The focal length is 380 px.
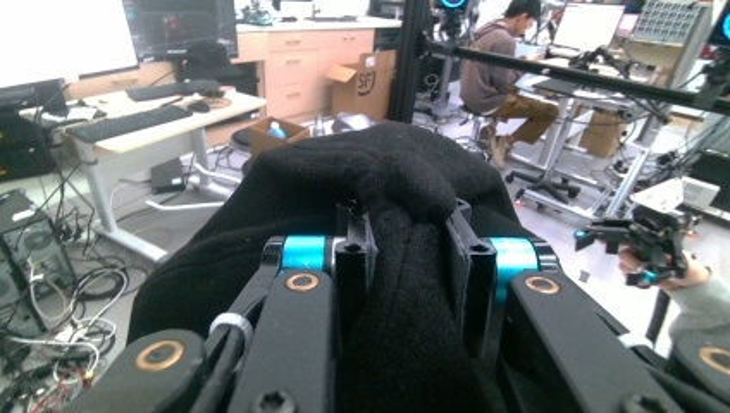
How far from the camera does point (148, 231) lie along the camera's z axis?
1924 mm

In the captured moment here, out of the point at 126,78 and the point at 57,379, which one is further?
the point at 126,78

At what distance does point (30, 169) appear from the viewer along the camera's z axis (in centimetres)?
223.7

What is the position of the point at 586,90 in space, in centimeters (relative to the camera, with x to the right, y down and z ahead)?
(120.8, -63.7, 203.0)

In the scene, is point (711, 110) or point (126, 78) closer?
point (711, 110)

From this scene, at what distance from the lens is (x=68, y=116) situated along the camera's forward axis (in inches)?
56.61

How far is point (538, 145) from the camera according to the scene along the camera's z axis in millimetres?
3274

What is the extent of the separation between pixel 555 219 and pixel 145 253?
7.590ft

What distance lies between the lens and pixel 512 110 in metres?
2.650

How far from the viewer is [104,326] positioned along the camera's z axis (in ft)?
4.580

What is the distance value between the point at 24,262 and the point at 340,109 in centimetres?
256.3

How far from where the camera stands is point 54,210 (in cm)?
192.1

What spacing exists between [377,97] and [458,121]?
2.886 feet

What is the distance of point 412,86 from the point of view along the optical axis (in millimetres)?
1703

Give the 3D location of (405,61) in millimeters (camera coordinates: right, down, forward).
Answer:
(177, -642, 1645)

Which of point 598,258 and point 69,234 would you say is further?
point 598,258

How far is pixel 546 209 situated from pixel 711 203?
3.913 feet

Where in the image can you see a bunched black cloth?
(379, 183)

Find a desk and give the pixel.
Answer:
[562,80]
